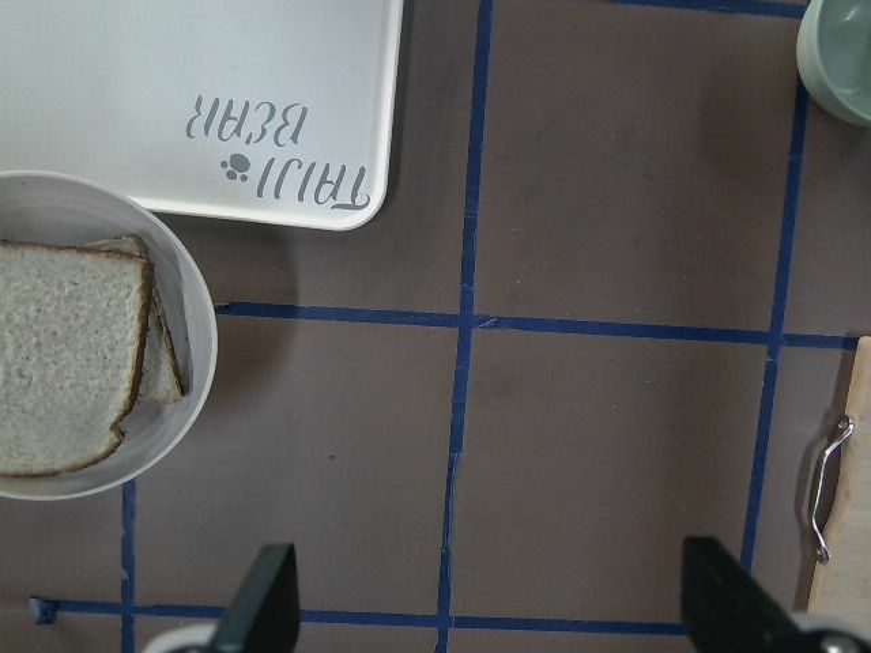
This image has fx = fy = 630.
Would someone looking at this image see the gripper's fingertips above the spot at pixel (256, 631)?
Yes.
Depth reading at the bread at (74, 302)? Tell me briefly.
Somewhere near 15.5 in.
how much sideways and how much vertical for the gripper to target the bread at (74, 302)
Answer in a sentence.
Shift it 9.4 in left and 1.8 in up.
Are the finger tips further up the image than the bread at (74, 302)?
No.
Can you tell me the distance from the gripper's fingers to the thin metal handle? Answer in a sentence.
The thin metal handle is 17.5 in away.
